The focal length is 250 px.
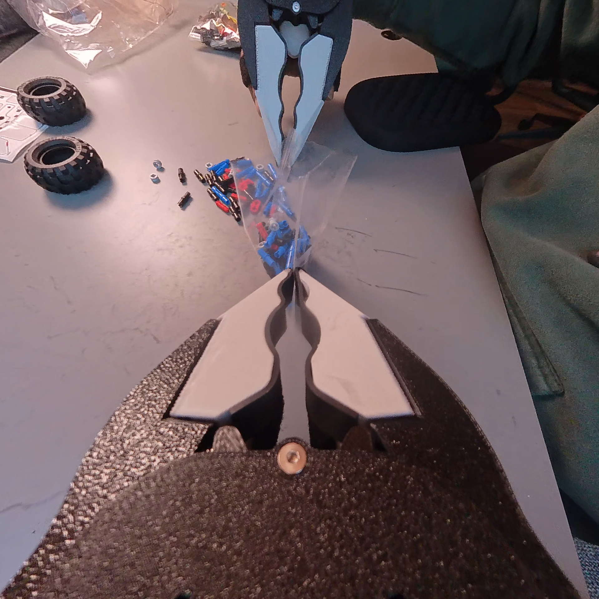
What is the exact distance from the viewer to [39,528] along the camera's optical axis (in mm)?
131

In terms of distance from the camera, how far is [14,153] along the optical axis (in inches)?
9.76

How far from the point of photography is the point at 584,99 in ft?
4.031

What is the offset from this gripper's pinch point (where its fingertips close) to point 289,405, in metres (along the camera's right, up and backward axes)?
(-0.007, -0.084, -0.011)

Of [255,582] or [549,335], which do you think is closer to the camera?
[255,582]

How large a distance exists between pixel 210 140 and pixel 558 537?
16.38 inches

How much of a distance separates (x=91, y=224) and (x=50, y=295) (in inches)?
2.73

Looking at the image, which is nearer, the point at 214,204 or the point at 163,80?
the point at 214,204

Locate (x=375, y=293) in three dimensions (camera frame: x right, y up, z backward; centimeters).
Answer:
(6.1, 0.5, -20.4)

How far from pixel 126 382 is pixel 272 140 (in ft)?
0.786

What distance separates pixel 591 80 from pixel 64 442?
0.592 m

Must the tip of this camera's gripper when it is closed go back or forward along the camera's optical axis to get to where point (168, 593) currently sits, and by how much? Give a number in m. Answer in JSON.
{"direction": "back", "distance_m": 0.116}

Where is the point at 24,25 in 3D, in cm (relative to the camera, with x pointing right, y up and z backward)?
(-38.9, 38.7, -35.6)

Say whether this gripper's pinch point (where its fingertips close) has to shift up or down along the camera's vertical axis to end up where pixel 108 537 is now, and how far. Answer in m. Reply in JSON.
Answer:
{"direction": "down", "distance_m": 0.054}

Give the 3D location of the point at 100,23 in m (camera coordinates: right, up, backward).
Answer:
(-0.252, 0.350, -0.319)

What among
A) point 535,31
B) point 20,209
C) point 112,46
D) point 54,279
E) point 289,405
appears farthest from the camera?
point 112,46

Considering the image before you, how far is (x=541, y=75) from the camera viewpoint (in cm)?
30.7

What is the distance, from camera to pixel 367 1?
25.1 centimetres

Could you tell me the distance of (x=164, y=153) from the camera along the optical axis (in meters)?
0.264

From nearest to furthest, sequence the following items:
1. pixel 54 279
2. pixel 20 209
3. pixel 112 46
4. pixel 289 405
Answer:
pixel 289 405 → pixel 54 279 → pixel 20 209 → pixel 112 46

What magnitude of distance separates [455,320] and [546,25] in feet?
1.143

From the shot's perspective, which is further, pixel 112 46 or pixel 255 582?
pixel 112 46

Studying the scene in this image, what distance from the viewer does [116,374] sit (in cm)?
16.6

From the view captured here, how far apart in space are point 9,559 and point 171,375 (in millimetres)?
159

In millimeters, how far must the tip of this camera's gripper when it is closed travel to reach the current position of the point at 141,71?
395

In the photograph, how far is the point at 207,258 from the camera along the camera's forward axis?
0.691 ft

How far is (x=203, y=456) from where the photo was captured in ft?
0.173
